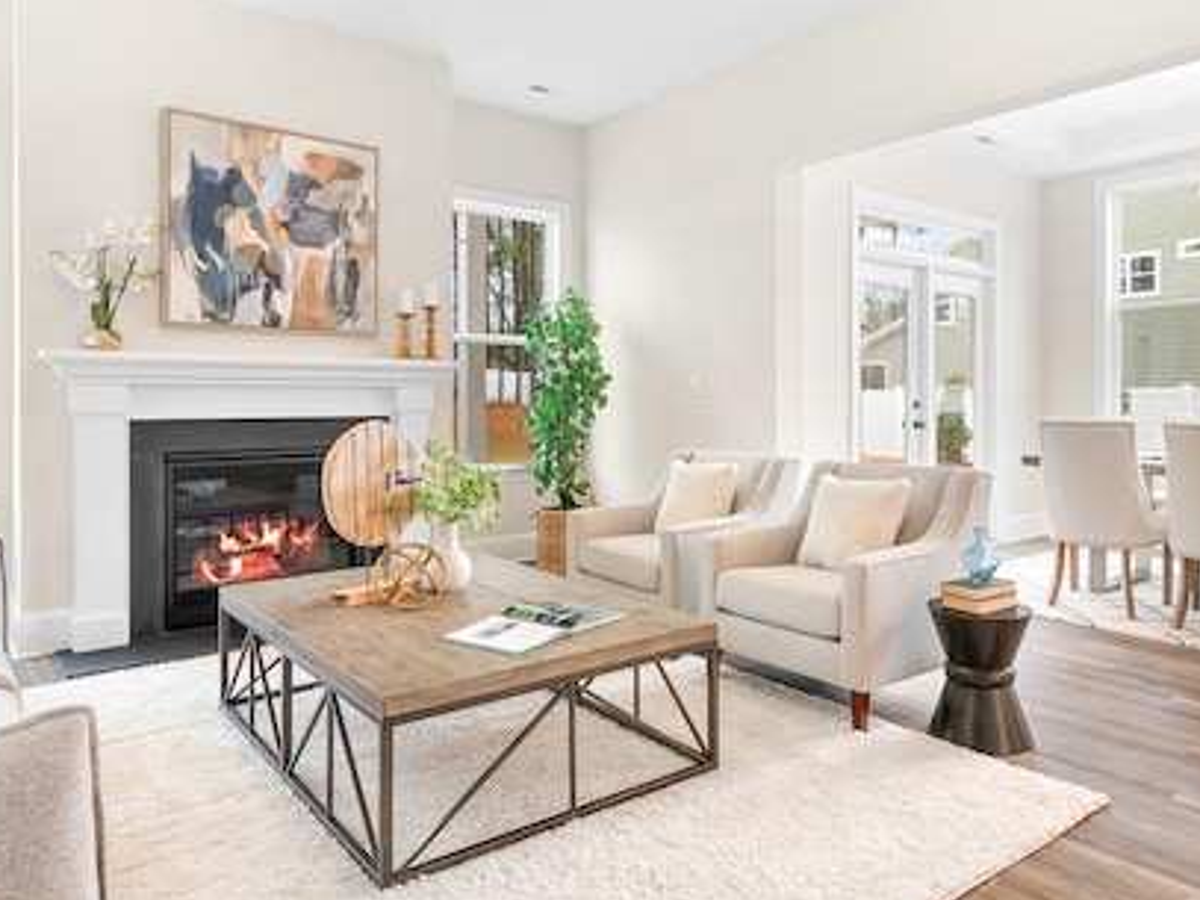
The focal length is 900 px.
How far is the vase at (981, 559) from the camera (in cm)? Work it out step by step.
Endpoints: (976, 525), (985, 586)
Physical size: about 19.3 cm
Size in pixels = sqrt((985 - 976)^2 + (586 - 525)^2) = 62 px
Depth = focal length * physical size / size in pixels = 900 * 19.3 / 62 = 280.2 cm
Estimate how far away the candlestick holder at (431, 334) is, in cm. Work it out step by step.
Endpoints: (431, 302), (431, 359)
Physical size: about 31.0 cm
Size in pixels = 359 - 302 = 57 px
Depth = focal length * physical size / size in pixels = 900 * 31.0 / 57 = 489.5 cm
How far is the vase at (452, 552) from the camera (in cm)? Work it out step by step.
Endpoints: (441, 521), (463, 588)
Physical size: about 22.4 cm
Size in pixels = sqrt((463 - 441)^2 + (588 - 521)^2) = 71 px
Depth = focal length * physical size / size in pixels = 900 * 22.4 / 71 = 283.9 cm
